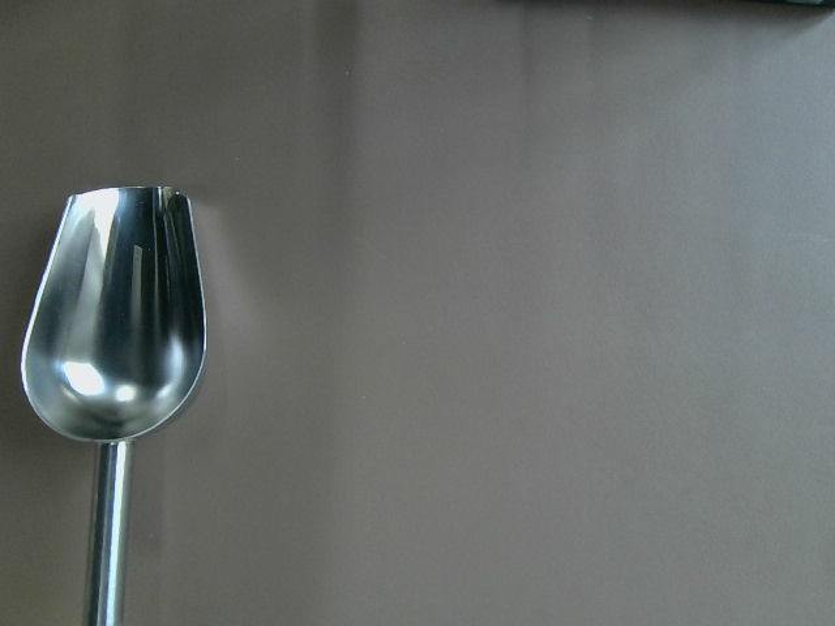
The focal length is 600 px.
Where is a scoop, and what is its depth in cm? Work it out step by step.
Pixel: (115, 320)
Edges: (22, 377), (169, 418)
Size in pixels = √((169 − 22)² + (418 − 377)²) = 153 px
Actual size ≈ 7.7 cm
Depth = focal length × actual size / size in pixels = 600 × 7.7 / 153 = 30.2 cm
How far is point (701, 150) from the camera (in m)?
0.354
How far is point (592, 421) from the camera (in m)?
0.351
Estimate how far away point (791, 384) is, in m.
0.350
